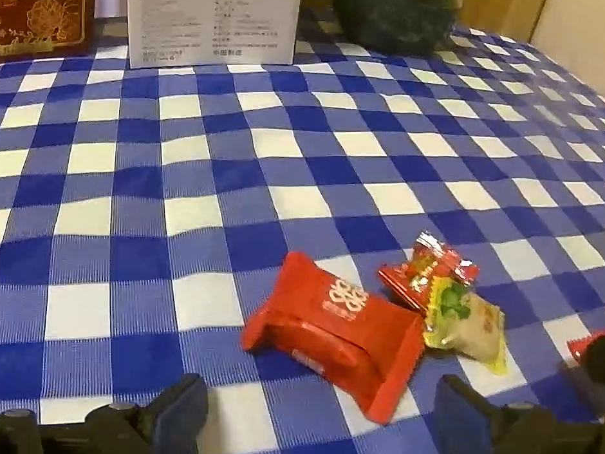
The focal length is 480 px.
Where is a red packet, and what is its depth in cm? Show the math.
Pixel: (351, 335)
Opposite edges: (269, 297), (409, 376)
Apparent size = √((409 - 269)² + (376 - 297)²) = 161 px
Actual size ≈ 6.1 cm
Distance from the camera = focal length × actual size / apparent size = 480 × 6.1 / 161 = 18.2 cm
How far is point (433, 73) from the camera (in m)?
0.41
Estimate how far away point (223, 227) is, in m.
0.23
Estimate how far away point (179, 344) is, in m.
0.18
